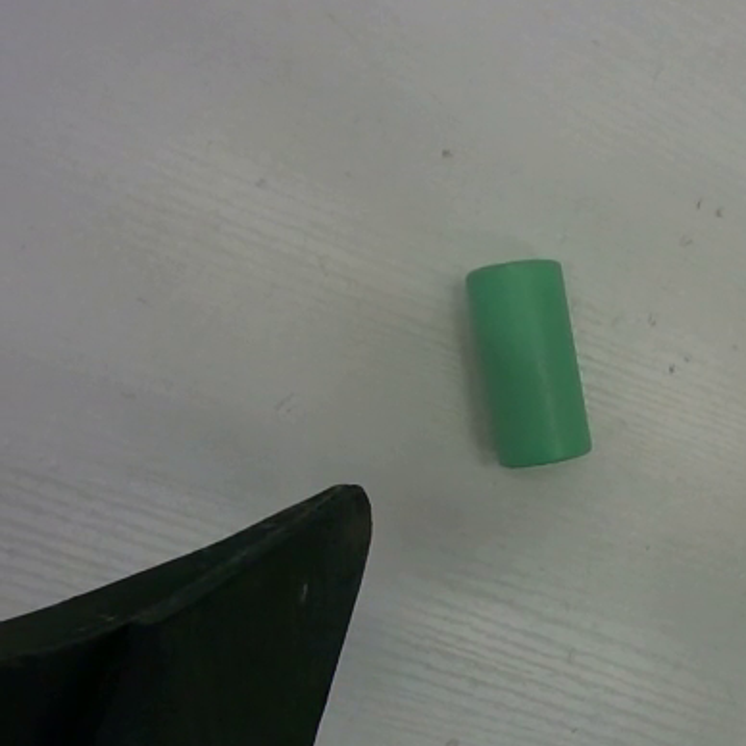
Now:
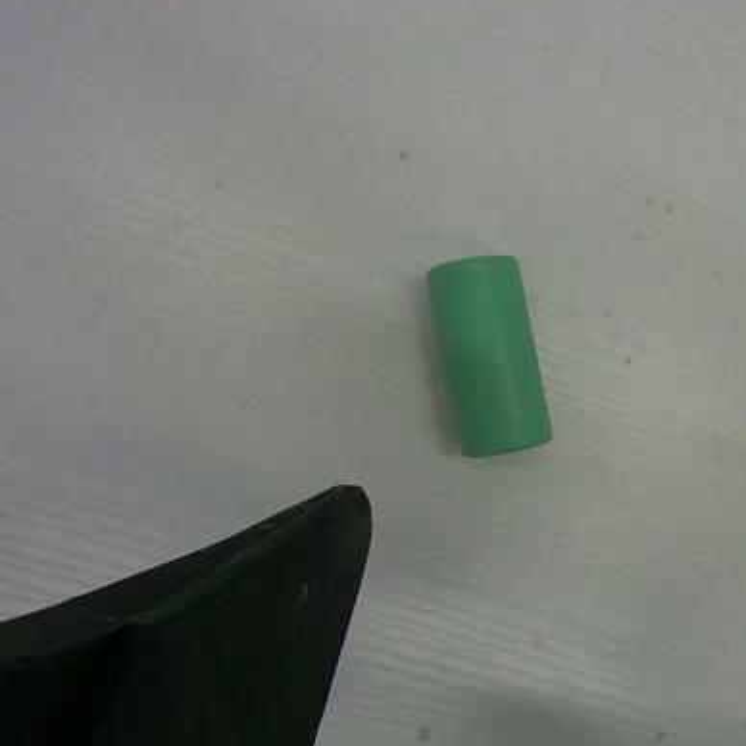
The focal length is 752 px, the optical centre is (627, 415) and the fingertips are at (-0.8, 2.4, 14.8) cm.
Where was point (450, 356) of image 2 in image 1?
[489, 362]
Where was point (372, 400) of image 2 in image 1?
[408, 406]
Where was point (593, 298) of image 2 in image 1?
[637, 304]
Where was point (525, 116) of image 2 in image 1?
[573, 114]
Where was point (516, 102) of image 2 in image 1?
[564, 100]
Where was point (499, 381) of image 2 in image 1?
[538, 390]
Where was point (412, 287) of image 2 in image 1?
[452, 290]
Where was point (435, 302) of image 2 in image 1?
[475, 306]
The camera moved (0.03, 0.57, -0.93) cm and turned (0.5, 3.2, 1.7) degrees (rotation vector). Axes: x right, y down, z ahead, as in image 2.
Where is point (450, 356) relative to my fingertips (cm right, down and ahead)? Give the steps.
Match in image 1: (489, 362)
Lens distortion: small
Corrected for the turn = (489, 362) rotated by (-0.5, -3.2, -1.7) degrees = (444, 373)
Disparity in y = 373 - 356 = 17 px
Pixels from centre = 373 - 415 = -42 px
Depth = (focal length * move down - pixels from centre * move ahead) / disparity = (752 * 0.57 - (-42) * (-0.93)) / 17 = (428.64 - 39.06) / 17 = 389.58 / 17 = 22.9 cm
Right of the camera = (x - centre x) * depth / focal length = (450 - 627) * 22.9 / 752 = -5.4 cm
Down from the camera = (y - centre y) * depth / focal length = (356 - 415) * 22.9 / 752 = -1.8 cm
Offset = (right, down, depth) - fingertips = (-5.4, -1.8, 22.9) - (-0.8, 2.4, 14.8) = (-4.6, -4.2, 8.1) cm
Would closing now pinch that exact spot? no
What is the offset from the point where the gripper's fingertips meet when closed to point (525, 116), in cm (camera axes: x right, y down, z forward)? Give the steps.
Match in image 1: (573, 114)
Lens distortion: small
Corrected for the turn = (573, 114) rotated by (-0.5, -3.2, -1.7) degrees = (522, 122)
Disparity in y = 122 - 116 = 6 px, too small to triangulate
Depth ~ 25.9 cm
Right of the camera = (x - centre x) * depth / focal length = (525 - 627) * 25.9 / 752 = -3.5 cm
Down from the camera = (y - centre y) * depth / focal length = (116 - 415) * 25.9 / 752 = -10.3 cm
Offset = (right, down, depth) - fingertips = (-3.5, -10.3, 25.9) - (-0.8, 2.4, 14.8) = (-2.7, -12.7, 11.1) cm
Would closing now pinch that exact spot? no
